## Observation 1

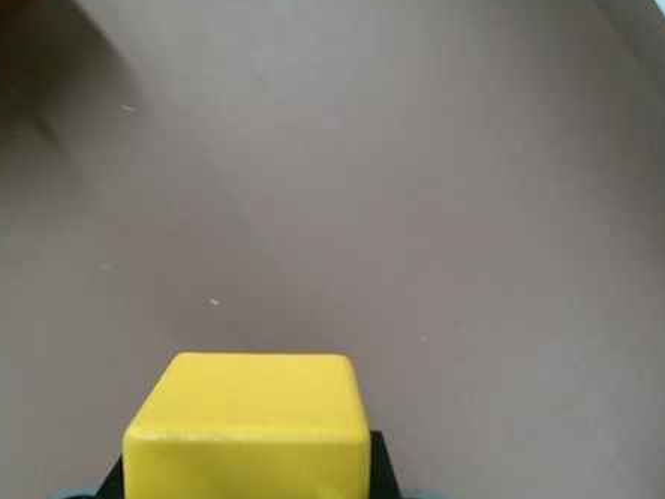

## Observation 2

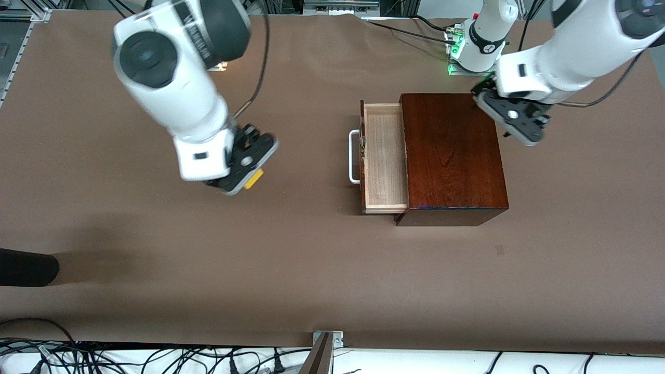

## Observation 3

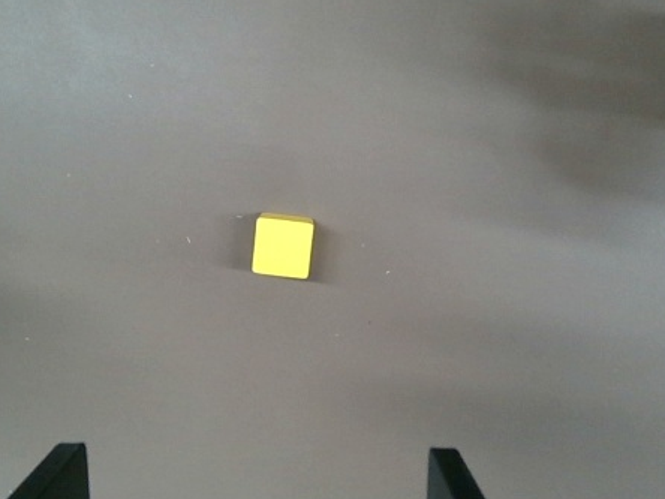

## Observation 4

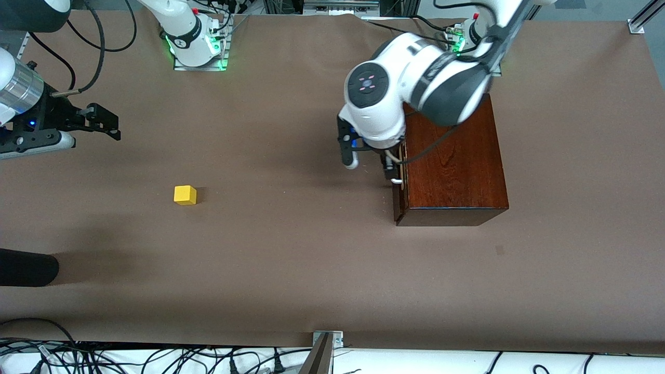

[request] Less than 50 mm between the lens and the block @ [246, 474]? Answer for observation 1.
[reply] no
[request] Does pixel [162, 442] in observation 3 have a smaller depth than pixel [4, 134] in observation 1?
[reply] no
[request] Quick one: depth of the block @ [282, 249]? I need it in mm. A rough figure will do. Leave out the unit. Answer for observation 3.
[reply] 499
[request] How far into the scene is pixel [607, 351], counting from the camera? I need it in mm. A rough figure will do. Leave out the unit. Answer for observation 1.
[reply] 528
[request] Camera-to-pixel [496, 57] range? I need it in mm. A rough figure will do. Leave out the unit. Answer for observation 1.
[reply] 504
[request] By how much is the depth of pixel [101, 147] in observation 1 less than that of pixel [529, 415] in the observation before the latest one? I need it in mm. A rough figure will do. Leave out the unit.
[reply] 83
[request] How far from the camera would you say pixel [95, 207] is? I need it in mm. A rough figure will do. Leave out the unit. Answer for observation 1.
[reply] 510
